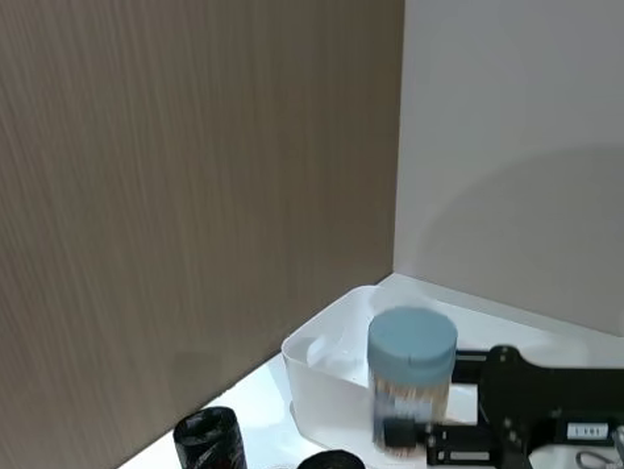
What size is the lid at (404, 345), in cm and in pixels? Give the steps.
Actual size ≈ 4.6 cm
Endpoints: (367, 342), (454, 350)
Size in pixels = √((454 − 367)² + (350 − 342)²) = 87 px
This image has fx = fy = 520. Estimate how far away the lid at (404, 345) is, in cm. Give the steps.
Distance from the camera = focal length × actual size ÷ size in pixels = 520 × 4.6 ÷ 87 = 27.5 cm
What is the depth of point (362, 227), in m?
0.853
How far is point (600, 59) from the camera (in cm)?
66.3
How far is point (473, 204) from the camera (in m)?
0.844
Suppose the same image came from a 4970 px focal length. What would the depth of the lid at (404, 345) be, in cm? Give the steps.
Distance from the camera = focal length × actual size ÷ size in pixels = 4970 × 4.6 ÷ 87 = 262.8 cm
